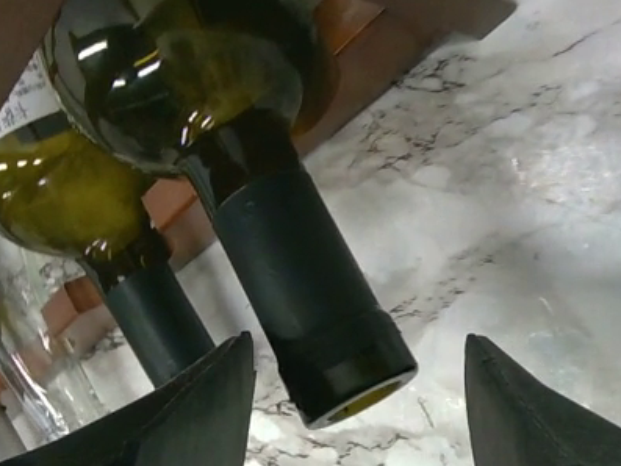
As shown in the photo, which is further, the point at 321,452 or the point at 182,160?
the point at 321,452

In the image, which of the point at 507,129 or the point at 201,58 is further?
the point at 507,129

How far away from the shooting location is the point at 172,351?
9.17 inches

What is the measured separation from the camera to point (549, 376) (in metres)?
0.178

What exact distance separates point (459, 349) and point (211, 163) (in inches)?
3.97

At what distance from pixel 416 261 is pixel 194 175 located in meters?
0.082

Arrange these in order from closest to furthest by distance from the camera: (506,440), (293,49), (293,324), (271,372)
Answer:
(506,440), (293,324), (293,49), (271,372)

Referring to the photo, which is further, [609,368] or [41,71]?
[41,71]

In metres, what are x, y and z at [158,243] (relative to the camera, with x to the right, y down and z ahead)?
(-0.058, 0.004, 0.246)

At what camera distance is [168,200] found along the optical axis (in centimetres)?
22.3

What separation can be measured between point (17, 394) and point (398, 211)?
0.698 ft

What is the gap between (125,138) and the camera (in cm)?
16.4

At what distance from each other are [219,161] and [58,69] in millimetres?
48

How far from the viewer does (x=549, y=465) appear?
0.070 m

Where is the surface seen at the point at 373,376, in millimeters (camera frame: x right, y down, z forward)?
(14, 31, 132)

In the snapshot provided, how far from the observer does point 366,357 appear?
13.4 cm

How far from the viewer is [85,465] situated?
78 millimetres

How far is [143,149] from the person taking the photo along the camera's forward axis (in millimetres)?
165

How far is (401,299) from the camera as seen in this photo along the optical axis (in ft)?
0.690

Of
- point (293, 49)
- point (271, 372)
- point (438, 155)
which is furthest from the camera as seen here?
point (271, 372)

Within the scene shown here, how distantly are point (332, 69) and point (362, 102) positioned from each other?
32 mm

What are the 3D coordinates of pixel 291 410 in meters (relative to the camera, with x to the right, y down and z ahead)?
(-0.008, 0.073, 0.251)

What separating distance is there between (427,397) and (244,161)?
109 mm
